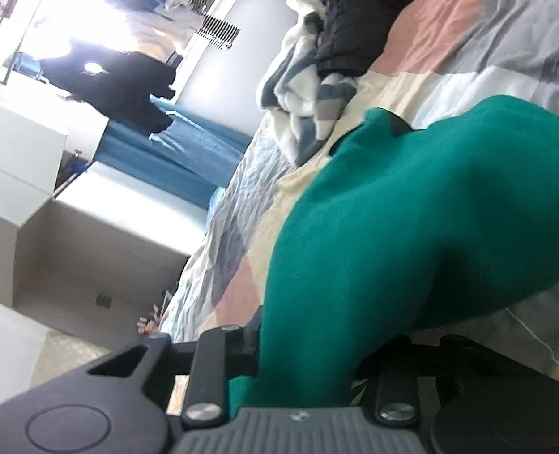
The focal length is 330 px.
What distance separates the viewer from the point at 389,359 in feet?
0.25

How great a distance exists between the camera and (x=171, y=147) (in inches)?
61.94

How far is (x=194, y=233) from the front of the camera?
1.98 meters

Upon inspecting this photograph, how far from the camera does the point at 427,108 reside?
0.33 metres

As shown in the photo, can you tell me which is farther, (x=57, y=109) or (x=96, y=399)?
(x=57, y=109)

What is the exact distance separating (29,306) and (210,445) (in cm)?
180.4

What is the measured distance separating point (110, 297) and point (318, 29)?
1738 mm

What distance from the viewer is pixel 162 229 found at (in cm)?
181.4

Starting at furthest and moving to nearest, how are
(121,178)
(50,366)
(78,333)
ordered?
(121,178) > (78,333) > (50,366)

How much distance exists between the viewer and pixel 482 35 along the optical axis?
0.894 feet

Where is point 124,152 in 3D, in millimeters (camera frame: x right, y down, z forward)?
(-1126, -538, 2175)

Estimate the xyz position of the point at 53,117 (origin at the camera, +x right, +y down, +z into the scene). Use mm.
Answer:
(-1602, -777, 1854)

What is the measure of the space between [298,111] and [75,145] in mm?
2103

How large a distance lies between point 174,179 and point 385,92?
2.10 metres

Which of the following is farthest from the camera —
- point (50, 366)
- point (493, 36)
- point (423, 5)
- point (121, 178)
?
point (121, 178)

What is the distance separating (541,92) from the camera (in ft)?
0.62

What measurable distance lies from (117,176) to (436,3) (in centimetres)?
219.0

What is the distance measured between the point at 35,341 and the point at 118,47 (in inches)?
53.68

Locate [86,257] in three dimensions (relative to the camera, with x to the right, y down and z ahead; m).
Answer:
(-1.065, 0.158, 1.597)

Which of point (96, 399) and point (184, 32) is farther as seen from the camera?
point (184, 32)

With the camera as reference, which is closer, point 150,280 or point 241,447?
point 241,447

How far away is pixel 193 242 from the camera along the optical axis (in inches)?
73.34

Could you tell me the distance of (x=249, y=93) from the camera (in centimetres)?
223.8
